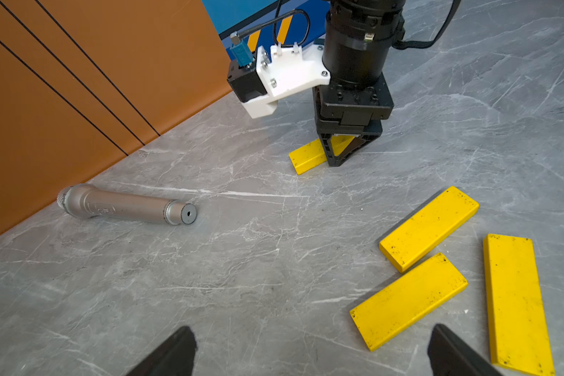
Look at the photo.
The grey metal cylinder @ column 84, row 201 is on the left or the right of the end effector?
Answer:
Left
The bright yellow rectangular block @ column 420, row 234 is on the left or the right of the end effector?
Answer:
Right
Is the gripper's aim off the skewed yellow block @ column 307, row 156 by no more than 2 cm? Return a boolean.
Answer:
True
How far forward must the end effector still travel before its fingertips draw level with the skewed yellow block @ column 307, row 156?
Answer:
23.5 cm
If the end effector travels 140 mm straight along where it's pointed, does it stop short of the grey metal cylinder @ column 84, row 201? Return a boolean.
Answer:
True
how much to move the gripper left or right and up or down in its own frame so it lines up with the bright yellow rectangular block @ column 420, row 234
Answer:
Right by 9.6 cm, down by 3.6 cm
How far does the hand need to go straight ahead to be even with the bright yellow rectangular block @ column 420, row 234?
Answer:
11.9 cm
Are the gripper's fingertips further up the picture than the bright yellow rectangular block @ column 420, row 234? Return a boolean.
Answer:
False
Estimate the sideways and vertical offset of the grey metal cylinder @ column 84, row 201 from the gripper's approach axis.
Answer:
Left by 32.8 cm, down by 7.0 cm
